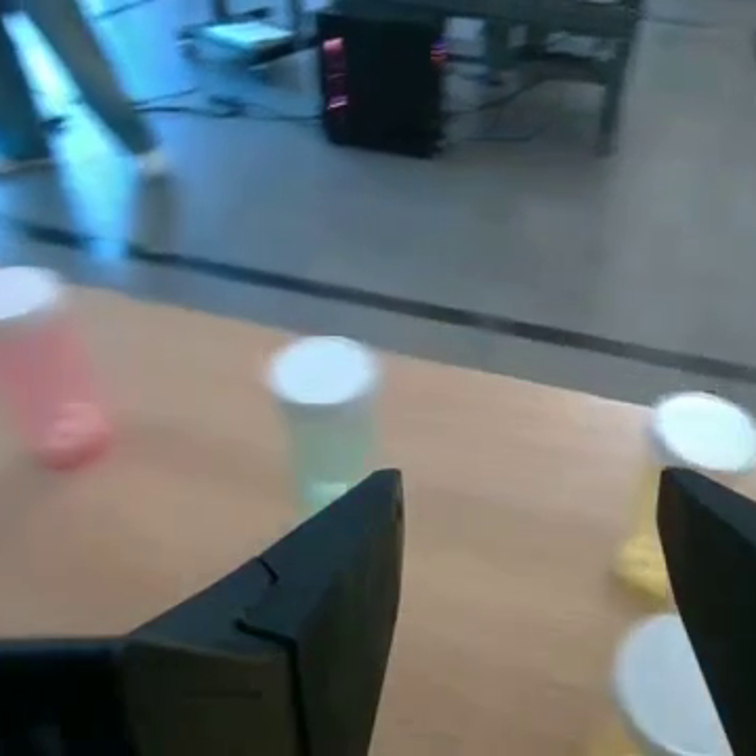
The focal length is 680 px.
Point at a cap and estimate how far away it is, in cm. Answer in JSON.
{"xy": [322, 368], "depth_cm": 16.9}
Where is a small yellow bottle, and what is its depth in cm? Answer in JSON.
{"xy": [704, 433], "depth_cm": 16.2}
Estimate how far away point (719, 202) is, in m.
2.614
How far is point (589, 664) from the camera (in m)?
0.182
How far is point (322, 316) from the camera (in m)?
1.929
